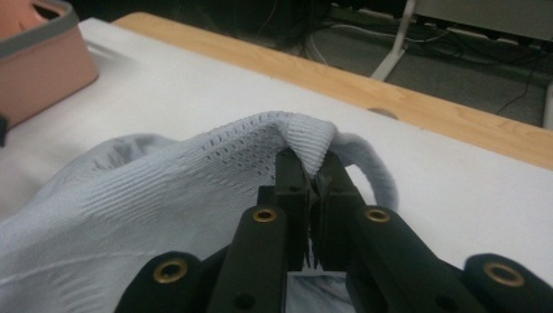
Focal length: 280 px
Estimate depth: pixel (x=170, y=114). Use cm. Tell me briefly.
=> From where the picture was taken, pixel (x=170, y=114) is about 34.2cm away.
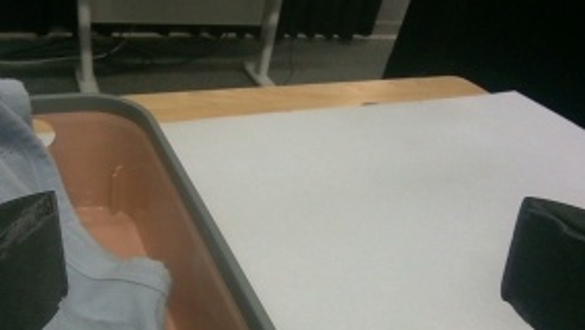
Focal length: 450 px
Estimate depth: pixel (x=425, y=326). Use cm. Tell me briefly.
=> From where the picture was taken, pixel (x=425, y=326) is about 29.5cm away.
